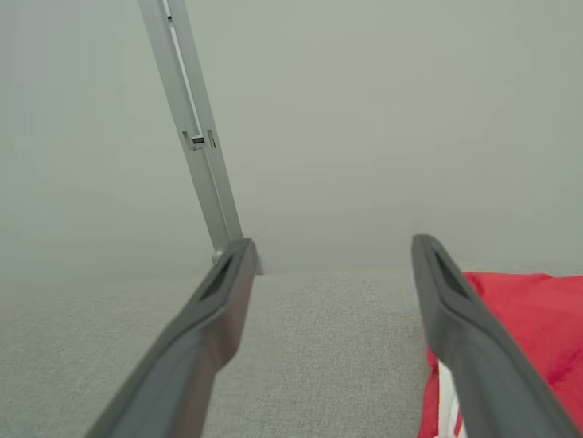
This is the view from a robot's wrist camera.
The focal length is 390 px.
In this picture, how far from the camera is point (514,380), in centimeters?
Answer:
Maybe 6.6 centimeters.
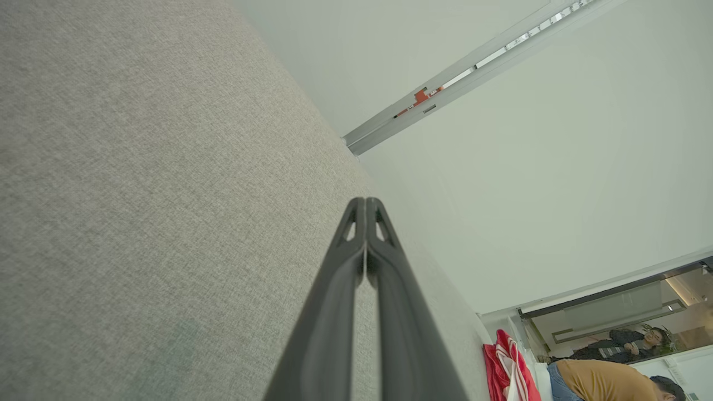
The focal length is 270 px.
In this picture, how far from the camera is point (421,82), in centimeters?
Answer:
Maybe 69.1 centimeters.
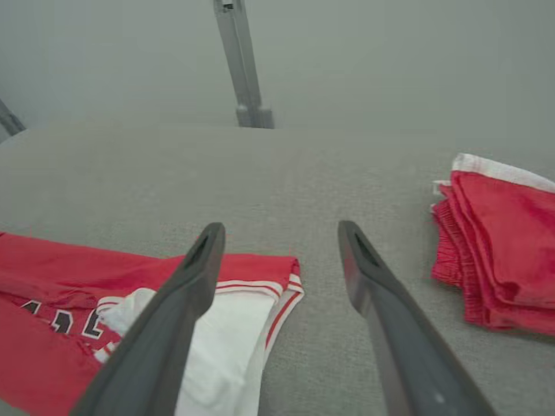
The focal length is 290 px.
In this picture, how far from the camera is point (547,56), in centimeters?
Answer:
Maybe 55.0 centimeters.
